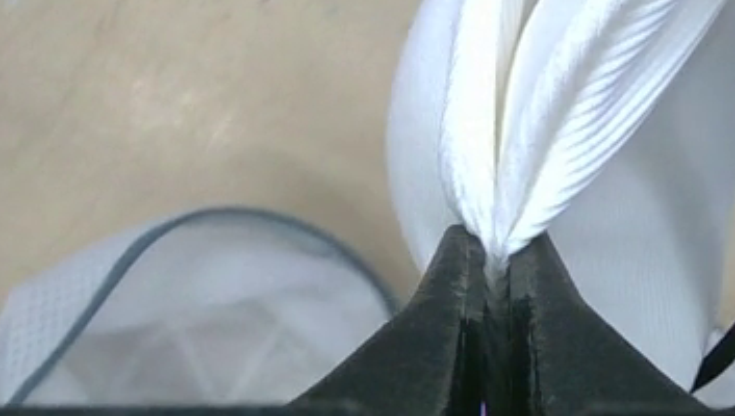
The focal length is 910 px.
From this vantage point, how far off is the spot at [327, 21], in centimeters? 42.1 cm.
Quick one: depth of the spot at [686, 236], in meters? 0.172 m.
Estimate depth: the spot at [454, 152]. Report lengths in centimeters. 13.2 cm.
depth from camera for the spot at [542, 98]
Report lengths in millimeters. 129 mm.
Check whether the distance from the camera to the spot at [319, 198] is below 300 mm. No.
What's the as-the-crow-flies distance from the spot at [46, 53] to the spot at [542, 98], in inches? 14.2 in.
